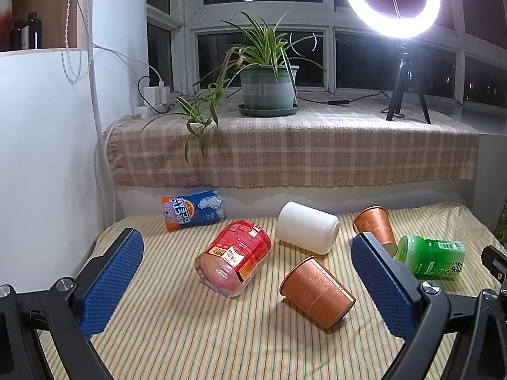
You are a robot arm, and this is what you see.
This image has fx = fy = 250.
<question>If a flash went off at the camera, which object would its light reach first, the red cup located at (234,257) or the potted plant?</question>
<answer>the red cup</answer>
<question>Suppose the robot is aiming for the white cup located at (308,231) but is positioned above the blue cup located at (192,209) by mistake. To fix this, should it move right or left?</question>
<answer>right</answer>
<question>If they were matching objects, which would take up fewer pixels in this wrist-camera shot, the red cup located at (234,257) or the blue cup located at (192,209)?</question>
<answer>the blue cup</answer>
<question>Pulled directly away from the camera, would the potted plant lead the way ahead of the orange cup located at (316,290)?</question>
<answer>yes</answer>
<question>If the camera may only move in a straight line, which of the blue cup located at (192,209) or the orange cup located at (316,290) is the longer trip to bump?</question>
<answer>the blue cup</answer>
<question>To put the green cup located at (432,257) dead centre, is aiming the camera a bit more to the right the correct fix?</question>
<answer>yes</answer>
